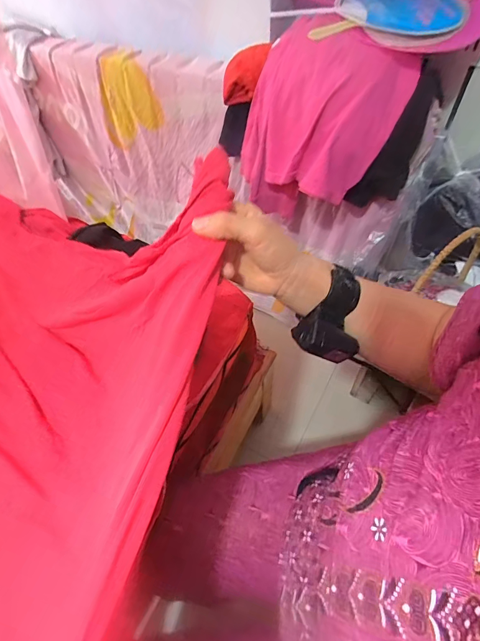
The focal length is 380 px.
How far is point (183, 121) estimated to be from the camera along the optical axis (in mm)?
872

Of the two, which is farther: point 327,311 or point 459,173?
point 459,173

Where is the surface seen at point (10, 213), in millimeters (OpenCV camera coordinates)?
(-365, -169, 600)

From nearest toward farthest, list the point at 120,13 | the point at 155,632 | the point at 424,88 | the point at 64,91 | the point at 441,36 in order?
1. the point at 155,632
2. the point at 441,36
3. the point at 424,88
4. the point at 64,91
5. the point at 120,13

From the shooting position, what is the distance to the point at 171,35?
108.9 cm

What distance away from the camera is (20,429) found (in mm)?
443

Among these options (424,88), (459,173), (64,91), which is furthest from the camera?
(64,91)

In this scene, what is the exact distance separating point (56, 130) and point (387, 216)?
0.952 m

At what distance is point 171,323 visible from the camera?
360mm

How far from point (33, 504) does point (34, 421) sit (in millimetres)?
93

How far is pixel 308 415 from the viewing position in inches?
41.98

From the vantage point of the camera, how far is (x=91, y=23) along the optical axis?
1165 mm

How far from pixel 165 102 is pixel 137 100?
84 millimetres

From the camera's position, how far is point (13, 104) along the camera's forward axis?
106.4cm

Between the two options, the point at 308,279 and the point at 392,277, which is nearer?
the point at 308,279

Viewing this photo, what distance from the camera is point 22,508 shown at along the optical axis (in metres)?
0.398

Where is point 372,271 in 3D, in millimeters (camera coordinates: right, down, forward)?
(307, -115, 877)

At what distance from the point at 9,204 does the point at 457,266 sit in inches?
34.18

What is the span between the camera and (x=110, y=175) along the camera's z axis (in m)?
1.123

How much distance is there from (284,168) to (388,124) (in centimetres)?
20.5

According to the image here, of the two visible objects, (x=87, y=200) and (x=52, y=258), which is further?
(x=87, y=200)

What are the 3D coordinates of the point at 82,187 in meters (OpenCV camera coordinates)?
(-0.511, -0.430, 1.225)

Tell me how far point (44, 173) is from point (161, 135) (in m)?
0.515
